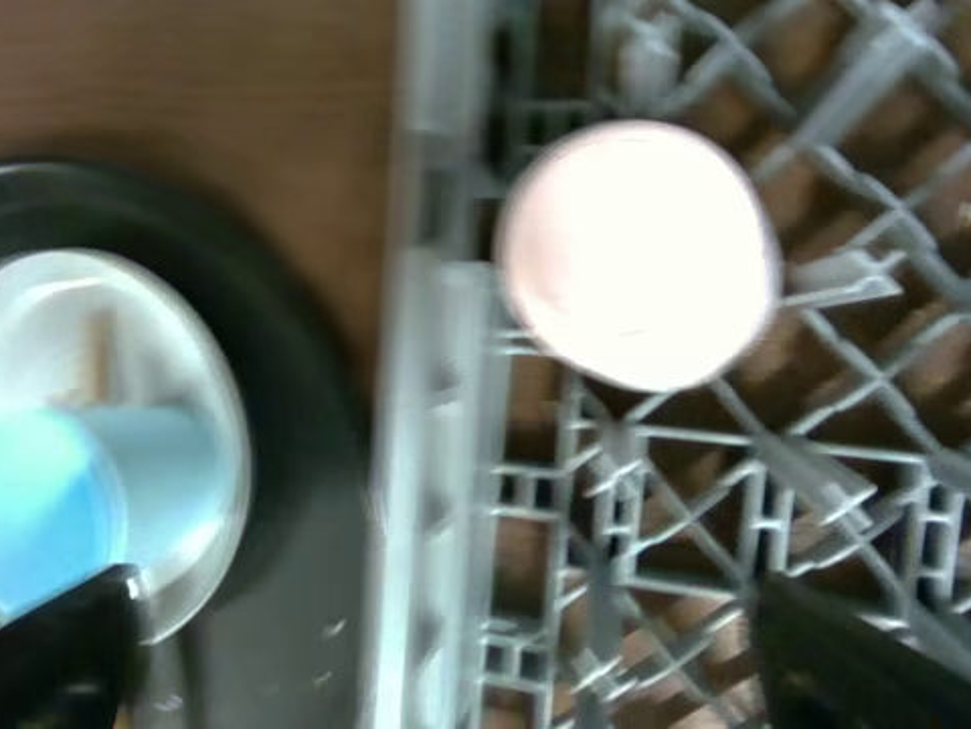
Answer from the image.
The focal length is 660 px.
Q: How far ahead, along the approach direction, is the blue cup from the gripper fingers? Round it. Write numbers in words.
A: eleven centimetres
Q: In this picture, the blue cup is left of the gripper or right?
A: left
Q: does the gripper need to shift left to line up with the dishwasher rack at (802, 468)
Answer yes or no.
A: no
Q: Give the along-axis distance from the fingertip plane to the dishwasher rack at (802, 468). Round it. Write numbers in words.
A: eight centimetres
